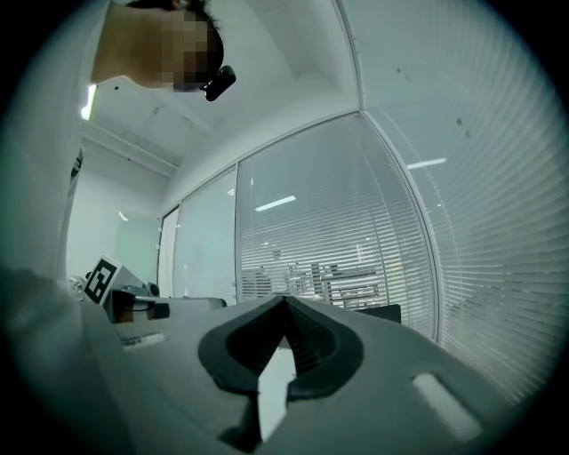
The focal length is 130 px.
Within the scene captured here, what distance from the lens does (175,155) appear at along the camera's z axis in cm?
210.1

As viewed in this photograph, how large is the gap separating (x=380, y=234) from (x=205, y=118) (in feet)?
9.057

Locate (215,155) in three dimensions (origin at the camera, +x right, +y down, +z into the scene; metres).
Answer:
(-0.937, -0.982, 1.560)

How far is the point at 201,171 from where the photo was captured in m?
1.635

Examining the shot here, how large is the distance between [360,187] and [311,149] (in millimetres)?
485

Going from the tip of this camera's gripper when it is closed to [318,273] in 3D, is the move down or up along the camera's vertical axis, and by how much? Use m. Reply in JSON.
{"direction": "down", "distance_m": 0.202}

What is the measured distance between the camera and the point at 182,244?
1.445 meters

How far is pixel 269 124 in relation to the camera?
1220 millimetres

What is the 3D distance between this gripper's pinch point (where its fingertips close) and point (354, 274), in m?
0.681

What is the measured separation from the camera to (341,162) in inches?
32.07

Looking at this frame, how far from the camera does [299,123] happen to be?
1.043 metres

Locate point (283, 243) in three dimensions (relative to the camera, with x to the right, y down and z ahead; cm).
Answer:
(-1.5, 10.2, 86.4)

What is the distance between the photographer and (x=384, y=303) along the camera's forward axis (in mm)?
538

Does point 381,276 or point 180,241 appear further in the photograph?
point 180,241

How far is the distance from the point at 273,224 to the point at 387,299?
0.815 m

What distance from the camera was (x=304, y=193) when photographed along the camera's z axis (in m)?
0.881

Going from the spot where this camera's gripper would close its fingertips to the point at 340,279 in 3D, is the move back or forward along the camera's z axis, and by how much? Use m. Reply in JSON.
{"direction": "forward", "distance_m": 0.562}

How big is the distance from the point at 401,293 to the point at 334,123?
50.22 inches

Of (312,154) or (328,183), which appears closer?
(328,183)

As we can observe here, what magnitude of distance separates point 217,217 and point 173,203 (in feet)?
4.601

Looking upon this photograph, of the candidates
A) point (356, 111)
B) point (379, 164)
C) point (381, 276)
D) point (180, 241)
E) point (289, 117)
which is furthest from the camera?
point (180, 241)

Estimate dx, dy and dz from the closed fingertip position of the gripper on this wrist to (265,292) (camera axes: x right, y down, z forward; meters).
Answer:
(-0.125, 0.374, 0.727)

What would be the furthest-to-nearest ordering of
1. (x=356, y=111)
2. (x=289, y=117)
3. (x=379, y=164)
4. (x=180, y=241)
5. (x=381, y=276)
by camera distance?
1. (x=180, y=241)
2. (x=289, y=117)
3. (x=356, y=111)
4. (x=379, y=164)
5. (x=381, y=276)

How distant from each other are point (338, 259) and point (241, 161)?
1.270 m

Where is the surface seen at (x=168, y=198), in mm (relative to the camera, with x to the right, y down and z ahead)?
(-2244, -568, 2076)

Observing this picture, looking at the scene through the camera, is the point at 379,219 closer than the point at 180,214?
Yes

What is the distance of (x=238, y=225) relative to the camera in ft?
3.517
